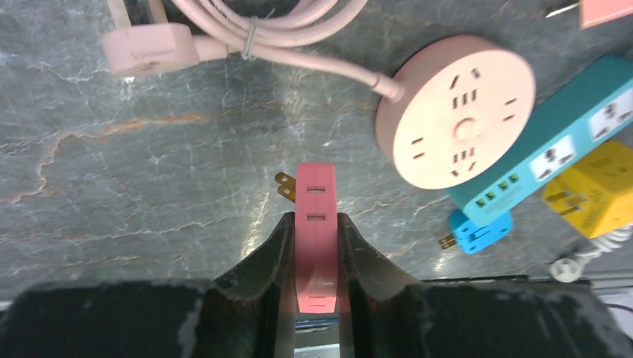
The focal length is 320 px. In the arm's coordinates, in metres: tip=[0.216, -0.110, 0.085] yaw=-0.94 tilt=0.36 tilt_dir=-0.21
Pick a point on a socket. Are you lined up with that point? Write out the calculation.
Socket: at (451, 127)
Where the gripper would land: (285, 138)
Error right in the image ≈ 0.102 m
Error up in the image ≈ 0.009 m
Image right, in the arm's axes = (cos(yaw), sin(yaw)) = (cos(-0.94), sin(-0.94)) = (0.590, -0.808)
Image up, in the arm's axes = (-sin(yaw), cos(yaw)) = (0.808, 0.590)
Move = error right × image right + error up × image up = 0.102 × (0.590, -0.808) + 0.009 × (0.808, 0.590) = (0.067, -0.077) m
Target = tip + move = (0.216, -0.110) + (0.067, -0.077) = (0.283, -0.187) m
Length of the move = √(0.067² + (-0.077)²) = 0.102 m
Lined up (within 0.02 m)? 0.102 ≥ 0.02, so no
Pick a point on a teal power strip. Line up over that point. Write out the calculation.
Teal power strip: at (583, 115)
Where the gripper would land: (285, 138)
Error right in the image ≈ 0.211 m
Error up in the image ≈ 0.003 m
Image right, in the arm's axes = (cos(yaw), sin(yaw)) = (cos(-0.94), sin(-0.94)) = (0.590, -0.808)
Image up, in the arm's axes = (-sin(yaw), cos(yaw)) = (0.808, 0.590)
Move = error right × image right + error up × image up = 0.211 × (0.590, -0.808) + 0.003 × (0.808, 0.590) = (0.127, -0.169) m
Target = tip + move = (0.216, -0.110) + (0.127, -0.169) = (0.343, -0.279) m
Length of the move = √(0.127² + (-0.169)²) = 0.211 m
Lined up already (within 0.02 m)? 0.211 ≥ 0.02, so no
